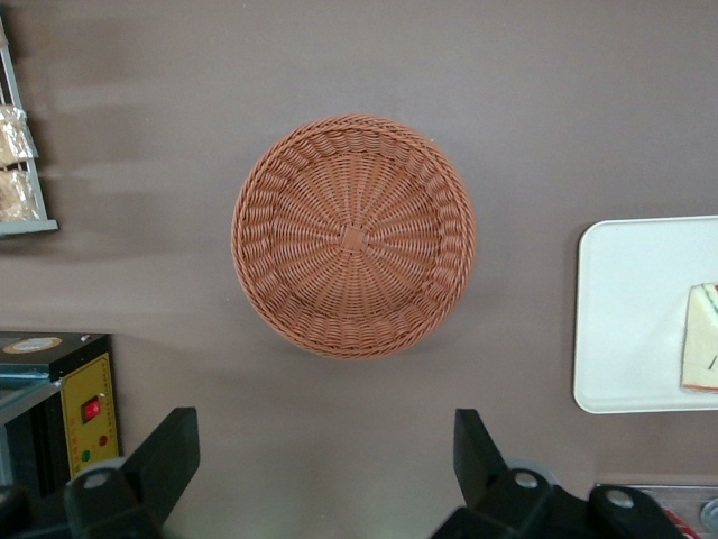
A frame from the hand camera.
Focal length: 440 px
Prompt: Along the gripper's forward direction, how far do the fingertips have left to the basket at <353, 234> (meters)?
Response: 0.407

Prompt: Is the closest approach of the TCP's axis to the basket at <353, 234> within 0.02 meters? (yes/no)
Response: no

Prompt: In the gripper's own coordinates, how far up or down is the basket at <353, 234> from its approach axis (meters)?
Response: 0.038 up

